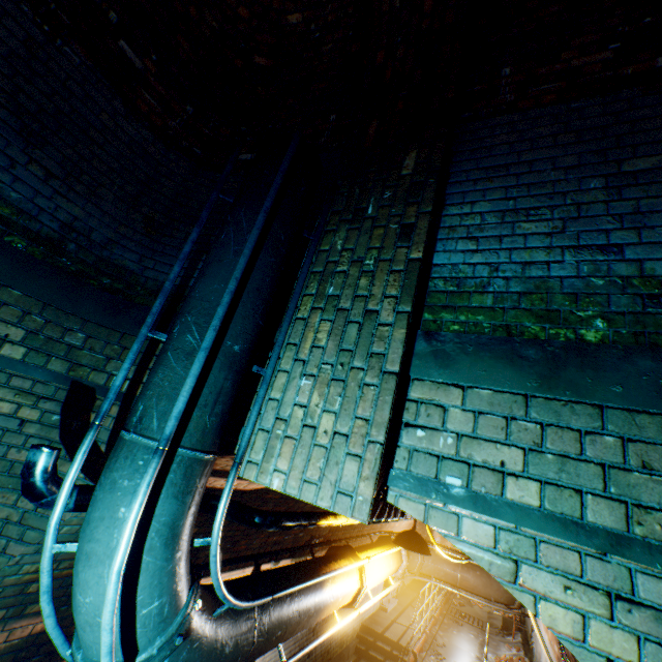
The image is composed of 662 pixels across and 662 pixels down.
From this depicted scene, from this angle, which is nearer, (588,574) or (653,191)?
(588,574)

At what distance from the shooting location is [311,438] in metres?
1.70

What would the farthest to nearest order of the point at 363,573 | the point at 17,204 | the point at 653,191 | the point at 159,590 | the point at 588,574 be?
the point at 363,573 > the point at 17,204 > the point at 653,191 > the point at 159,590 > the point at 588,574

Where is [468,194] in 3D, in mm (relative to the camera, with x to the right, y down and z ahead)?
(871, -864, 2104)

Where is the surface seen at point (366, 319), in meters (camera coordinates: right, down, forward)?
(0.20, -0.07, 1.87)

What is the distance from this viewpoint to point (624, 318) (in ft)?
4.81

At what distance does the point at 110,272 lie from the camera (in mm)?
2867

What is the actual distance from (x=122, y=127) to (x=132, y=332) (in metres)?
1.84

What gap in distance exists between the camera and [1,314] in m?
2.35

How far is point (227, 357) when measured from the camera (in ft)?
5.56

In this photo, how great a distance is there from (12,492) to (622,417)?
3641 millimetres

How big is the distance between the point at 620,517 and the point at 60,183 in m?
3.92

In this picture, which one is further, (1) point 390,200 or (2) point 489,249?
(1) point 390,200

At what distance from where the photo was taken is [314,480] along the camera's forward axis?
1.60 meters

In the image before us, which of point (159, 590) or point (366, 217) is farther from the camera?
point (366, 217)

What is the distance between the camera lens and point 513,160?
2068 millimetres

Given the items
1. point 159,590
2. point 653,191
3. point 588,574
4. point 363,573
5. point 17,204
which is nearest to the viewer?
point 588,574

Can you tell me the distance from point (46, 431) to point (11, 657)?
67.4 inches

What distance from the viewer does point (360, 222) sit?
2.22 metres

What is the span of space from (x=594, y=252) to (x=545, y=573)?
1440mm

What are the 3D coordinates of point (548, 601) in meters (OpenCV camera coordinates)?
(0.78, 0.97, 1.18)

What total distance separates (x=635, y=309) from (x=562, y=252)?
1.38 ft

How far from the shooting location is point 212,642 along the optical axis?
5.74 ft
